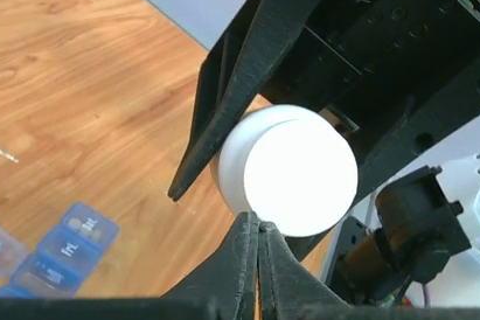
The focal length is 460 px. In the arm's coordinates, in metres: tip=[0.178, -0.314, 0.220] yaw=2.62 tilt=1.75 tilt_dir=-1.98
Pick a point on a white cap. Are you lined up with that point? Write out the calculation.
White cap: at (287, 167)
Spot straight below the gripper: (257, 229)
Offset right in the image: about -0.001 m
Offset up in the image: about 0.011 m
Image right, in the arm's axes = (cos(yaw), sin(yaw)) = (cos(2.62), sin(2.62)) = (-0.867, 0.498)
Image up, in the arm's axes = (-sin(yaw), cos(yaw)) = (-0.498, -0.867)
Move = offset right * image right + offset up * image up = -0.001 * (-0.867, 0.498) + 0.011 * (-0.498, -0.867) = (-0.005, -0.010) m
New position = tip + move = (0.178, -0.314) + (-0.005, -0.010) = (0.173, -0.324) m
Distance to move = sqrt((-0.005)^2 + (-0.010)^2) = 0.011 m
Lined up (within 0.02 m)? 0.011 < 0.02, so yes
